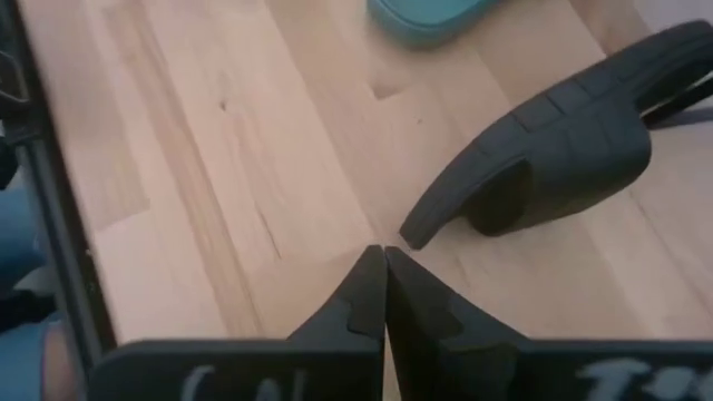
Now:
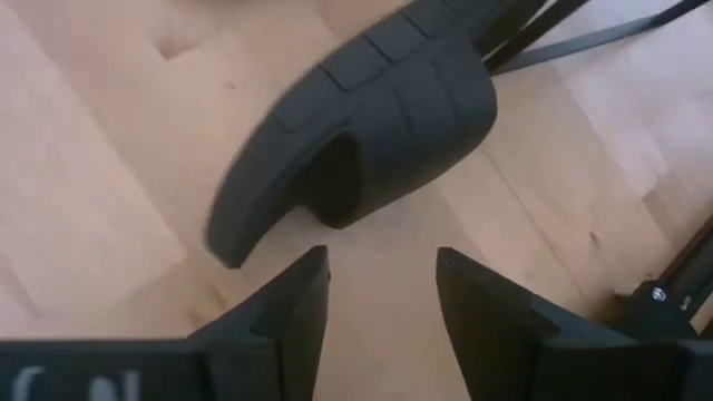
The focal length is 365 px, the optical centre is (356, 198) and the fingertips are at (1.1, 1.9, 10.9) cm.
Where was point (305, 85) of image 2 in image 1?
[499, 124]
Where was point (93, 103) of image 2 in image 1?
[328, 125]
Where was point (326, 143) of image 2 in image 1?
[510, 165]
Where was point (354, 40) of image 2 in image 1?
[537, 97]
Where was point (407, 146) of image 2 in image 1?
[568, 177]
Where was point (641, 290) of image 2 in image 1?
out of view
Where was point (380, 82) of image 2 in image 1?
[554, 127]
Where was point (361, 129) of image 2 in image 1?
[536, 159]
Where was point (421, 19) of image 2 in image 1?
[589, 84]
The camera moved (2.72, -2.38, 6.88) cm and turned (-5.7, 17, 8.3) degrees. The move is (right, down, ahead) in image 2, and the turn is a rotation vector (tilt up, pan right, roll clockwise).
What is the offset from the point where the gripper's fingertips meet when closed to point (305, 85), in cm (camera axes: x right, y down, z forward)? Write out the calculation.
Same point in image 1: (499, 124)
Lens distortion: small
Without the rotation = (499, 124) rotated by (5.7, -17, -8.3) degrees = (372, 79)
Shift in x = 372 - 305 = 67 px
Pixels from centre = 372 - 356 = 16 px
Depth = (focal length · move right - pixels from centre · move ahead) / shift = (365 · 2.72 - 16 · 6.88) / 67 = (992.8 - 110.08) / 67 = 882.72 / 67 = 13.2 cm
Right of the camera = (x - centre x) · depth / focal length = (305 - 356) · 13.2 / 365 = -1.8 cm
Down from the camera = (y - centre y) · depth / focal length = (85 - 198) · 13.2 / 365 = -4.1 cm
Offset = (right, down, depth) - fingertips = (-1.8, -4.1, 13.2) - (1.1, 1.9, 10.9) = (-2.9, -6.0, 2.3) cm
Between the fingers? no
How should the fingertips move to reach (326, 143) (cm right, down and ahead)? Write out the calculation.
Same point in image 1: (510, 165)
Lens distortion: small
Without the rotation = (510, 165) rotated by (5.7, -17, -8.3) degrees = (387, 118)
Shift in x = 387 - 326 = 61 px
Pixels from centre = 387 - 356 = 31 px
Depth = (focal length · move right - pixels from centre · move ahead) / shift = (365 · 2.72 - 31 · 6.88) / 61 = (992.8 - 213.28) / 61 = 779.52 / 61 = 12.8 cm
Right of the camera = (x - centre x) · depth / focal length = (326 - 356) · 12.8 / 365 = -1.1 cm
Down from the camera = (y - centre y) · depth / focal length = (143 - 198) · 12.8 / 365 = -1.9 cm
Offset = (right, down, depth) - fingertips = (-1.1, -1.9, 12.8) - (1.1, 1.9, 10.9) = (-2.2, -3.8, 1.9) cm
Between the fingers? no
